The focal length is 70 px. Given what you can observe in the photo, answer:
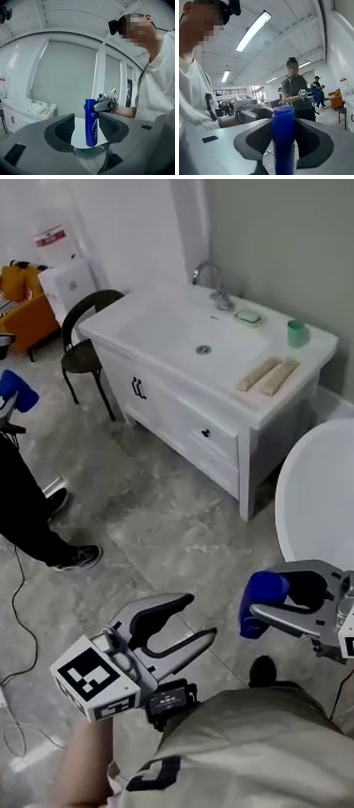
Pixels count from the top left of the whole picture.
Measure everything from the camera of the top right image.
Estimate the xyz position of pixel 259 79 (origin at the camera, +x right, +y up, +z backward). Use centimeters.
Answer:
(-52.3, 60.5, -495.1)

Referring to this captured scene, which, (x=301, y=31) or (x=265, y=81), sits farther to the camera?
(x=265, y=81)

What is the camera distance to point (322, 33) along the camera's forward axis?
130.4 cm

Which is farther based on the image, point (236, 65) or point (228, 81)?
point (228, 81)

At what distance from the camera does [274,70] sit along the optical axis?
4.230 metres

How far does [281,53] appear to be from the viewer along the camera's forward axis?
2.637 m

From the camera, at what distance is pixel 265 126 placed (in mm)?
83

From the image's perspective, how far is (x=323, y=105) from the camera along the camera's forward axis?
246.0cm

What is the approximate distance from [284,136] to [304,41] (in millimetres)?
3003

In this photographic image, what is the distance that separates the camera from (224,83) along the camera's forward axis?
4.020 meters

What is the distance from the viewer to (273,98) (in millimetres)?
4883

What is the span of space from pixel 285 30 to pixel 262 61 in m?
1.690

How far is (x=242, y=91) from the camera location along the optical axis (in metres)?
4.868

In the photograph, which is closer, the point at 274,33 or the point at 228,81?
the point at 274,33

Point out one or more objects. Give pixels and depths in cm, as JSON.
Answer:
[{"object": "bottle", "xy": [283, 146], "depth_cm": 8.1}]

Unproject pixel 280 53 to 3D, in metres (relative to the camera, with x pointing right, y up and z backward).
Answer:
(0.551, 1.487, -2.633)

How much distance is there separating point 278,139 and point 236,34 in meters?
2.202

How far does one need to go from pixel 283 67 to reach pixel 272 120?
13.507 feet
